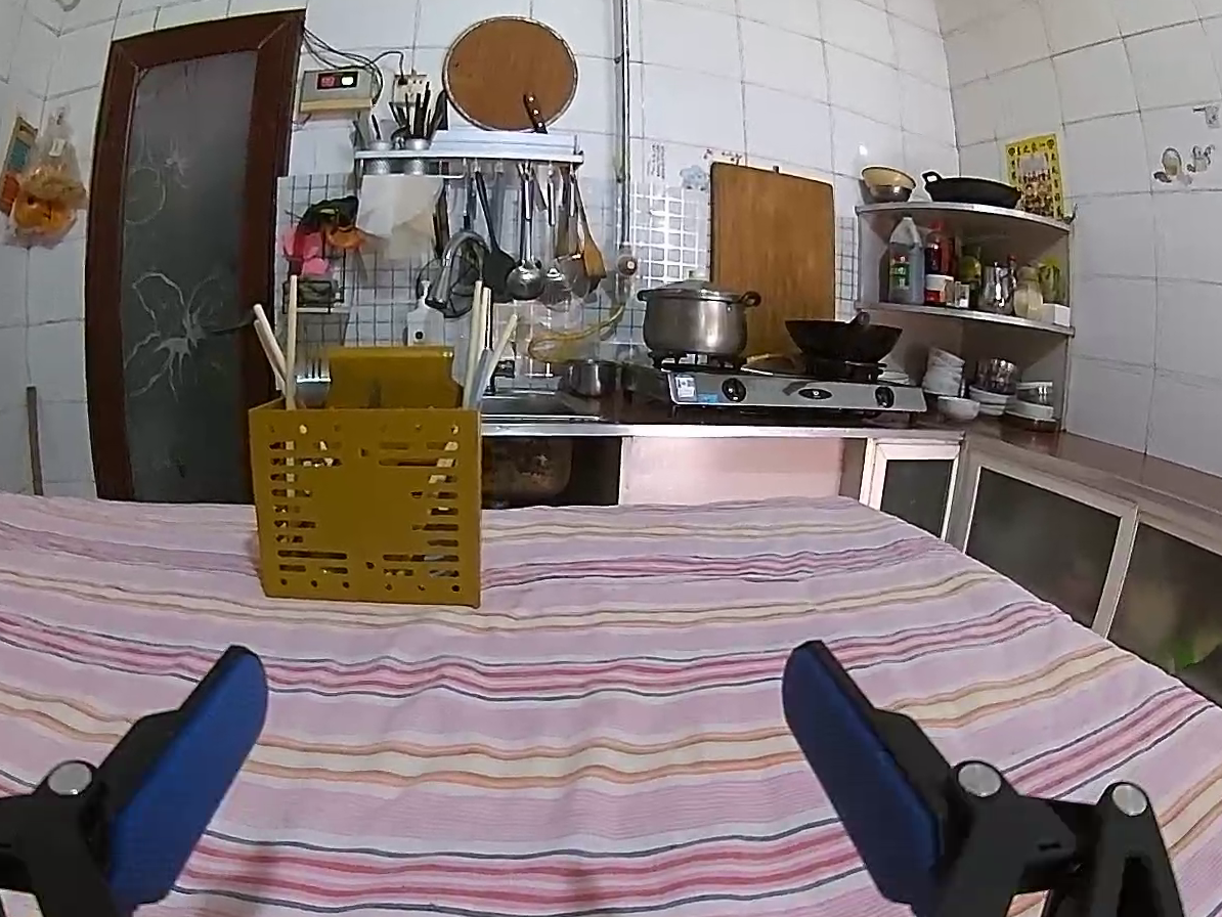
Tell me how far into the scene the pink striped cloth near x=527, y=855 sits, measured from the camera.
It's roughly 19.4 cm from the lens.
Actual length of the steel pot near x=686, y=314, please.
It's 23.5 cm long.
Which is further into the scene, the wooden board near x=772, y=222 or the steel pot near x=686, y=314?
The wooden board, I'd say.
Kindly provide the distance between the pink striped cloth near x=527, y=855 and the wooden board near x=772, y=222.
roughly 187.3 cm
